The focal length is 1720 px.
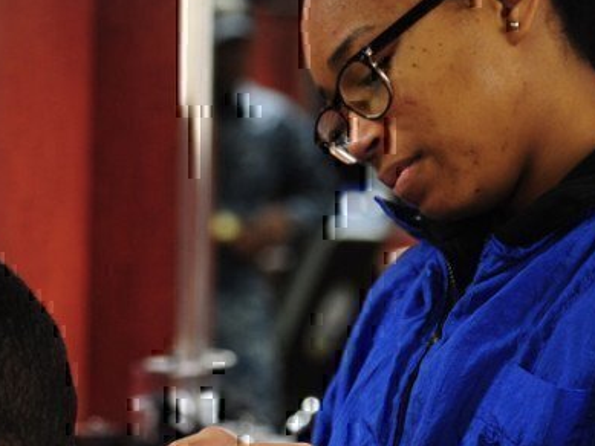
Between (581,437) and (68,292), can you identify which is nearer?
(581,437)

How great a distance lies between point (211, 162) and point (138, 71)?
10.2 inches

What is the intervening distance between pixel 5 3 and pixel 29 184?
39 centimetres

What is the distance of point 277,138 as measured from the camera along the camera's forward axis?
421cm

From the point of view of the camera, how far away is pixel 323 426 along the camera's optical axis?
1896 millimetres

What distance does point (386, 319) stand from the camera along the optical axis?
1861 millimetres

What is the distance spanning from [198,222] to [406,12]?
2262 mm

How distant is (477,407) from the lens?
1.55 metres

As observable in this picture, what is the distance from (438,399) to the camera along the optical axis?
62.6 inches

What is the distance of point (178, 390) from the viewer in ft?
12.3

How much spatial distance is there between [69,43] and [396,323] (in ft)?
6.79

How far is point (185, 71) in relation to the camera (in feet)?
12.5

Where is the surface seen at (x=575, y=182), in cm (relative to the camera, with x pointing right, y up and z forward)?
(25, 4, 158)

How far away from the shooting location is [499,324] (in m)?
1.58

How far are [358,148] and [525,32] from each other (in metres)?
0.19

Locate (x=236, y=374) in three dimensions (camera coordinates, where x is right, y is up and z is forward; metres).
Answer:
(-0.14, -0.36, 4.02)

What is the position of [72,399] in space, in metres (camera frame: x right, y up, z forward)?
(-0.20, -0.15, 1.50)

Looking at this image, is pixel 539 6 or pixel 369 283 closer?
pixel 539 6

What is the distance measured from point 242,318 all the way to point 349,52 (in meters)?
2.44

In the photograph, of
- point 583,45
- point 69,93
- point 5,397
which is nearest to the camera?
point 5,397

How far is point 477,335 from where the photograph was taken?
1594 millimetres

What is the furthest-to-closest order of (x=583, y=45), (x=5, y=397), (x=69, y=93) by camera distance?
(x=69, y=93) → (x=583, y=45) → (x=5, y=397)

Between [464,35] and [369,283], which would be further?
[369,283]
